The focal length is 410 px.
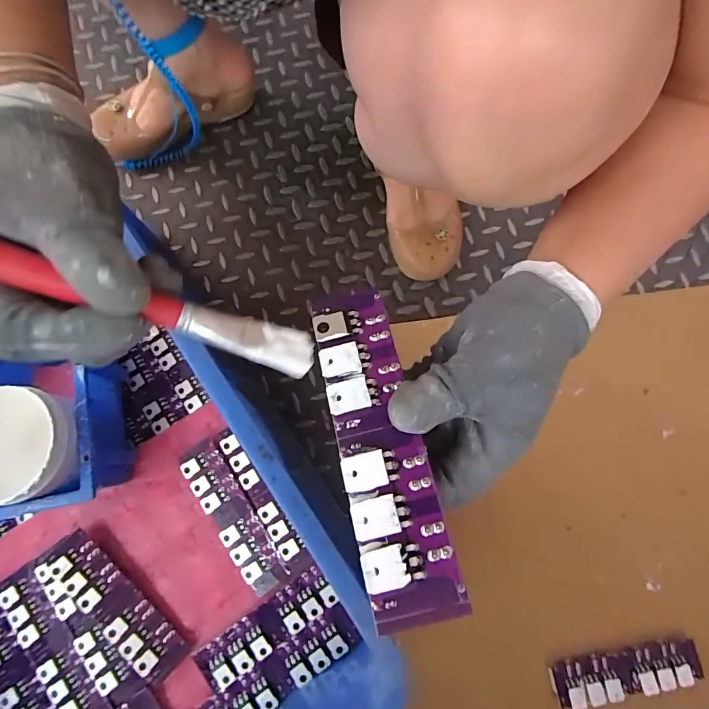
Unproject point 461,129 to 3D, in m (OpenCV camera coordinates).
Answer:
(0.049, -0.102, 0.186)

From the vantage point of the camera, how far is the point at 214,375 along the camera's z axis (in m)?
0.325

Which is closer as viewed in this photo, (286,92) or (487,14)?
(487,14)

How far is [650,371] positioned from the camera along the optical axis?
1.759 ft

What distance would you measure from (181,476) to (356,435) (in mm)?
302

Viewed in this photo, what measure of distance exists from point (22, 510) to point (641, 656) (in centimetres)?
62.4

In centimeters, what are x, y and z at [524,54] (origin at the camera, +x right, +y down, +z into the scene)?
(6.4, -11.3, 15.4)

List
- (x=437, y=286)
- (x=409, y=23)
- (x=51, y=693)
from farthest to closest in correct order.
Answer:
(x=437, y=286)
(x=51, y=693)
(x=409, y=23)

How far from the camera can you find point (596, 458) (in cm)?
51.6

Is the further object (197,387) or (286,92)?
(286,92)

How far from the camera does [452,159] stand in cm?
20.3

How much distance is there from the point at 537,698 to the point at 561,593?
10.7 cm

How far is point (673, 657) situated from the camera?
1.423 feet

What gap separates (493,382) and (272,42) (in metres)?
0.705

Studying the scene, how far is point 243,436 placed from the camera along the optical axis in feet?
1.042

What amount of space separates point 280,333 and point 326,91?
0.563 meters

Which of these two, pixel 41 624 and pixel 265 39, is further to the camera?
pixel 265 39

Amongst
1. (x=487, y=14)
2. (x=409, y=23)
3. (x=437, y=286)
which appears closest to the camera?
(x=487, y=14)

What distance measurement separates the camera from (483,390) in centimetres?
19.5

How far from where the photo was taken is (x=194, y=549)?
40.8 cm

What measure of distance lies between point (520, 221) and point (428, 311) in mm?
181

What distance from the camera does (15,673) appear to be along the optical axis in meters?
0.378

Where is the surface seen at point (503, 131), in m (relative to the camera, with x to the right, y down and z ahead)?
(0.064, -0.096, 0.176)
